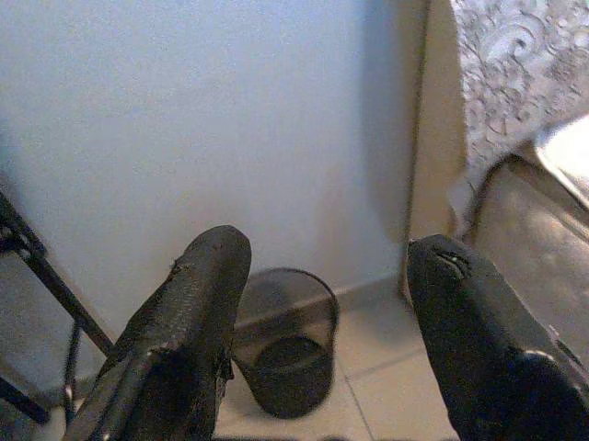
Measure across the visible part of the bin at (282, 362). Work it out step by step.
Real size ≈ 33.0 cm
Opposite edges: (278, 417), (290, 268)
Size in the image = √((290 - 278)² + (417 - 268)²) = 149 px
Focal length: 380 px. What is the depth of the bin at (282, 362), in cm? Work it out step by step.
Distance from the camera = focal length × real size / size in the image = 380 × 33.0 / 149 = 84.2 cm
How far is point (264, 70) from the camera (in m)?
0.607
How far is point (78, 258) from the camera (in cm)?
71.4
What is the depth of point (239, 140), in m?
0.672
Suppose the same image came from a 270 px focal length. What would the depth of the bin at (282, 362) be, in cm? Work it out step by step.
Distance from the camera = focal length × real size / size in the image = 270 × 33.0 / 149 = 59.8 cm
